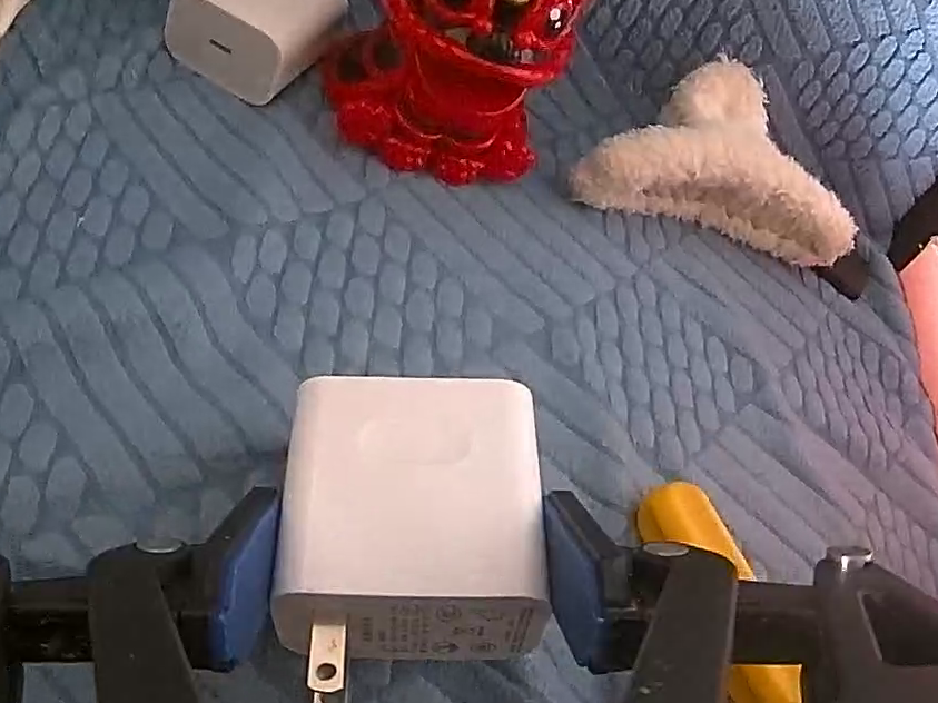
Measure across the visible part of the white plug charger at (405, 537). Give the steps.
Real span ≈ 5.2 cm
Opposite edges: (395, 377), (414, 660)
Apparent span = sqrt((414 - 395)^2 + (660 - 377)^2) = 284 px
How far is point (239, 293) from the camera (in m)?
0.21
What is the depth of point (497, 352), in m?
0.23
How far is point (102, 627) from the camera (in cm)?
8.1
